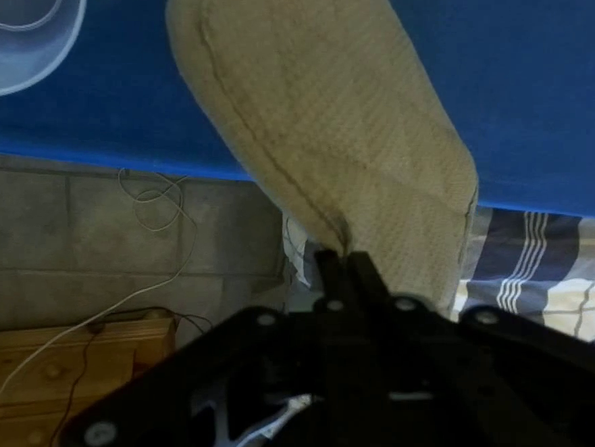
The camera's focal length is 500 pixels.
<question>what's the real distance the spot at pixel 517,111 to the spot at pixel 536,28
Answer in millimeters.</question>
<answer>approximately 73 mm</answer>
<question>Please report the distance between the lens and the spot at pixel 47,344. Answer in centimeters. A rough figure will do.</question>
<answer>approximately 139 cm</answer>
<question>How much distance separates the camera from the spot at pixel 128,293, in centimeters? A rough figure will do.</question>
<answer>approximately 151 cm</answer>
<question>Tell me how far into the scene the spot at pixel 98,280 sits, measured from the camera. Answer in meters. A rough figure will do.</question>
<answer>approximately 1.47 m</answer>
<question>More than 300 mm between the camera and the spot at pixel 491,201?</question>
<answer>yes</answer>
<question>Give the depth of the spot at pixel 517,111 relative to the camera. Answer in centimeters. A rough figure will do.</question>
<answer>approximately 48 cm</answer>
